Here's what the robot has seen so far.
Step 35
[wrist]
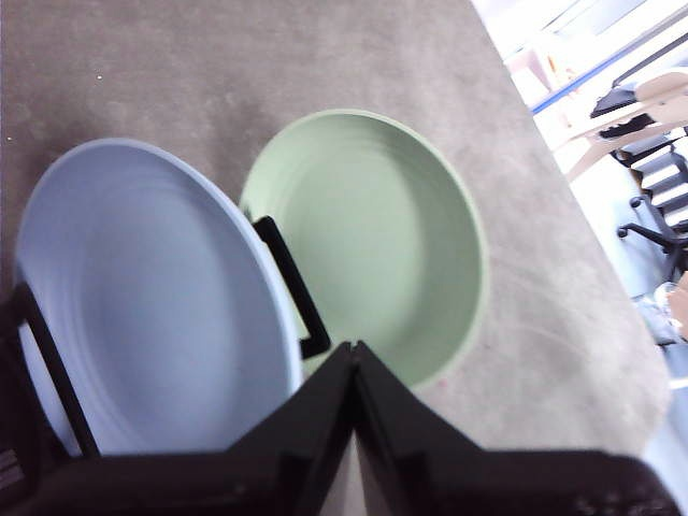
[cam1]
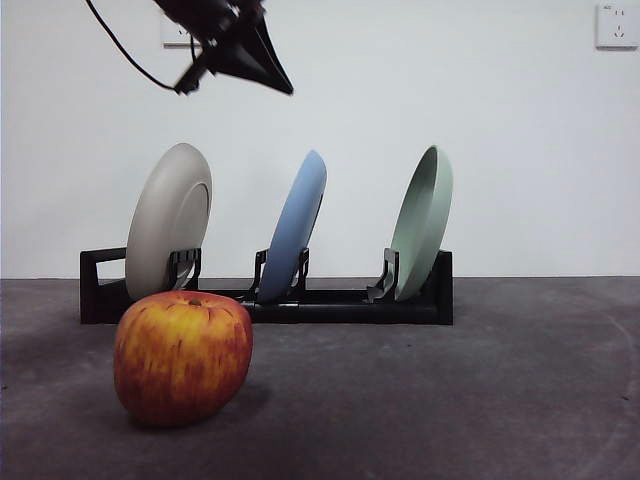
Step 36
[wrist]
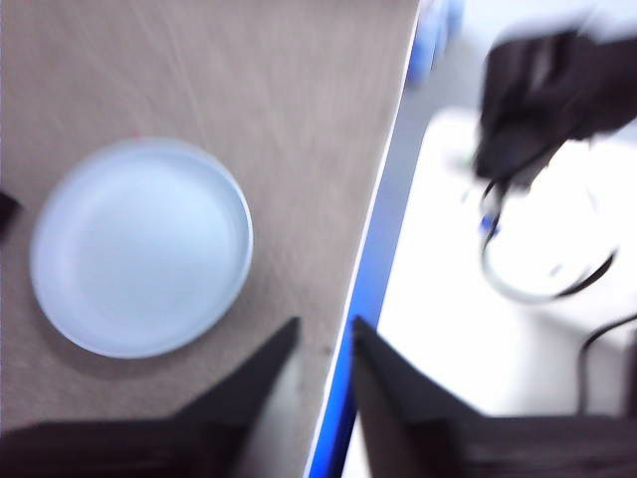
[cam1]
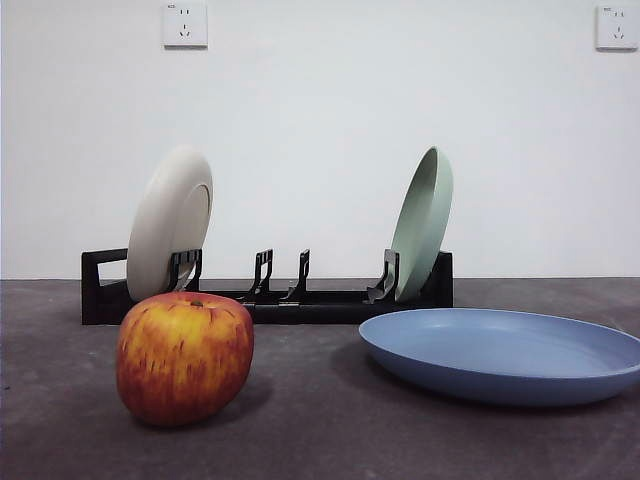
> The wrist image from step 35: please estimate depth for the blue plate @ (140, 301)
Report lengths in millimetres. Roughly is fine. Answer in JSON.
{"result_mm": 267}
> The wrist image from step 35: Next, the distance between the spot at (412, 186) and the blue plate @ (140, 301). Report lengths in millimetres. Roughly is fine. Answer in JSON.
{"result_mm": 176}
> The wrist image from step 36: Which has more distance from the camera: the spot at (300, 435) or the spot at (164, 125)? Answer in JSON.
{"result": "spot at (164, 125)"}
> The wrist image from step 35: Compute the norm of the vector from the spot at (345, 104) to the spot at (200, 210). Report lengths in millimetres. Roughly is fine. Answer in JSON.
{"result_mm": 368}
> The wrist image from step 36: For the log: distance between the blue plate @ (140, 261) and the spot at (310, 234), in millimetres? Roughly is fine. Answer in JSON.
{"result_mm": 161}
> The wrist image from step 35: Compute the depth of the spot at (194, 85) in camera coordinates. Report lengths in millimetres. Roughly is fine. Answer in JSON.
{"result_mm": 449}
